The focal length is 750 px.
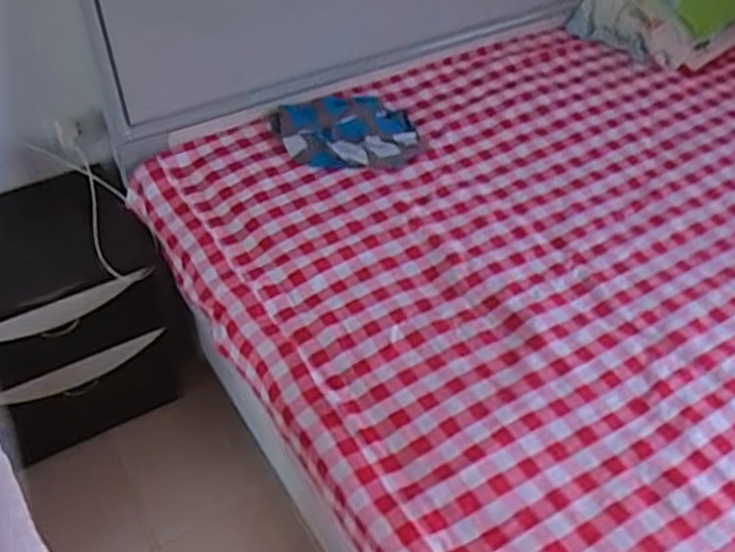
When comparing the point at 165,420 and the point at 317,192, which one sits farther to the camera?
the point at 165,420

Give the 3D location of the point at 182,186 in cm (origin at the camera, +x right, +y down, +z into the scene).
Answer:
(-33.8, -16.3, 134.6)

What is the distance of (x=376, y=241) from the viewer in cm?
124.3

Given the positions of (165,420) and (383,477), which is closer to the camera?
(383,477)

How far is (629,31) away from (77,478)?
4.952 feet

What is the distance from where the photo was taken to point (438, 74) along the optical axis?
5.248 feet

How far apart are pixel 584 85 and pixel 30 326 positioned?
117.6 centimetres

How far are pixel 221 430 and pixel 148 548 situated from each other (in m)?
0.25

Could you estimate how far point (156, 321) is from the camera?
136.3 centimetres

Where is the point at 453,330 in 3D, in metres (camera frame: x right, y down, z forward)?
(0.129, 0.081, 1.127)

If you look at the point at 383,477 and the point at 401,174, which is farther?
the point at 401,174

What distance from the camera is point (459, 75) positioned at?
159.0 centimetres

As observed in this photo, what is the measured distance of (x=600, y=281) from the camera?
120.4 centimetres

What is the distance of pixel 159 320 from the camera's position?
1369mm

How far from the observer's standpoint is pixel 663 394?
41.25 inches

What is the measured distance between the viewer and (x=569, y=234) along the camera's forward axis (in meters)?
1.28

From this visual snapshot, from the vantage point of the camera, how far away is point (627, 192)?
1.37 meters

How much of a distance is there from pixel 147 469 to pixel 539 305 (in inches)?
32.44

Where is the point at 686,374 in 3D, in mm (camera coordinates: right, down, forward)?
(450, 139, 1075)

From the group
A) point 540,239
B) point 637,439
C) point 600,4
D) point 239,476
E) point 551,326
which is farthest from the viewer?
point 600,4

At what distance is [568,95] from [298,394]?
0.89 meters

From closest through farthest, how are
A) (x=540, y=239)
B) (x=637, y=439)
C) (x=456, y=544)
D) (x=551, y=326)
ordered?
(x=456, y=544), (x=637, y=439), (x=551, y=326), (x=540, y=239)

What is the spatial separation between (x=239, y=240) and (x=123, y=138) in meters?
0.33
